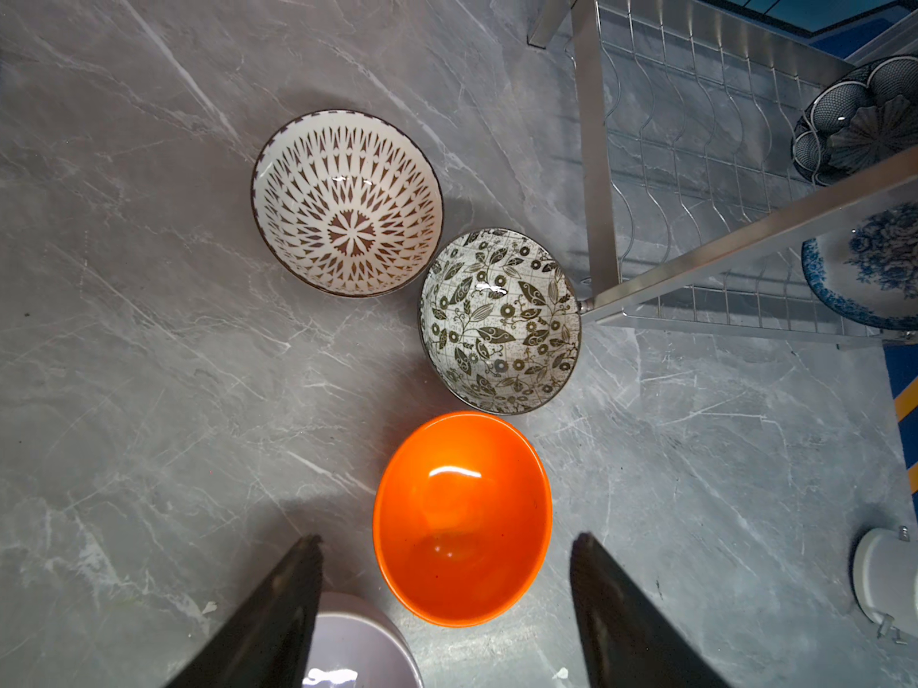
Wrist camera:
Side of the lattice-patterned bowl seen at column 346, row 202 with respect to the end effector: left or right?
Easy: left.

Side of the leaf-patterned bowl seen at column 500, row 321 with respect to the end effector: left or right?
Easy: right.

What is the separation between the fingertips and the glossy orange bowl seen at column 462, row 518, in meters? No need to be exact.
0.18 m, roughly.

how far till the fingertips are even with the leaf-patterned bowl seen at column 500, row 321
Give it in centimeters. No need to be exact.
21 cm in the pointing direction.

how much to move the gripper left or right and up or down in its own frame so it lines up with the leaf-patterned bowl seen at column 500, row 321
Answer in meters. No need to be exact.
Move the gripper 0.04 m to the right and 0.04 m down.

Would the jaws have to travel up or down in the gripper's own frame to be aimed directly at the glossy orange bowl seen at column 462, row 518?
To aim directly at the glossy orange bowl seen at column 462, row 518, the end effector must shift, in its own frame, down.

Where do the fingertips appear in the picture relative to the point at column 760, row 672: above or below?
The fingertips appear above the point at column 760, row 672 in the picture.

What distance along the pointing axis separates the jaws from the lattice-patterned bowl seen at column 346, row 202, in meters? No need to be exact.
Estimated 0.23 m.

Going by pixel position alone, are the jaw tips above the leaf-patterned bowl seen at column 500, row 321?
No.

